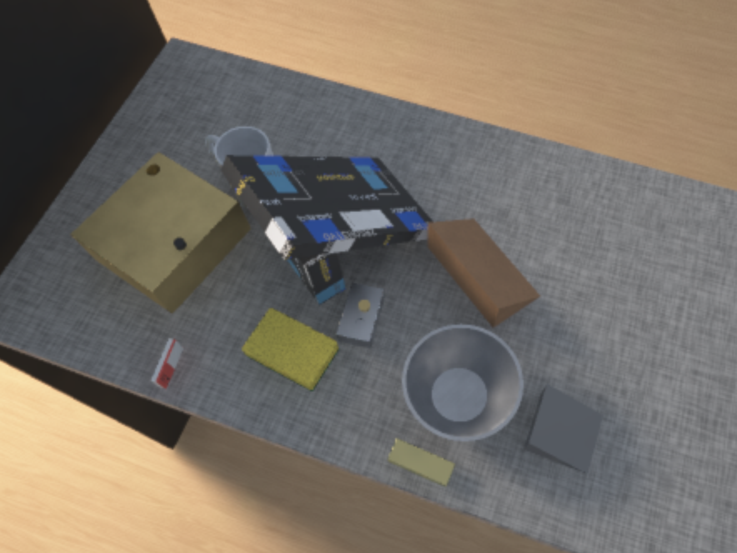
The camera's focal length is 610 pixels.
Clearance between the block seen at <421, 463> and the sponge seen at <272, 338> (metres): 0.121
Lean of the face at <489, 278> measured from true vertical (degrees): 53
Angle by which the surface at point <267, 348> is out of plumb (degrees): 89
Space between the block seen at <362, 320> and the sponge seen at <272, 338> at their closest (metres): 0.007
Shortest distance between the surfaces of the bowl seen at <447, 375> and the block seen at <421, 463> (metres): 0.031
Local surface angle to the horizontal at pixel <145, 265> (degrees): 0
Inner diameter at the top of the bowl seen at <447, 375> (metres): 0.129
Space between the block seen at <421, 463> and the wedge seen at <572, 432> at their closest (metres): 0.084
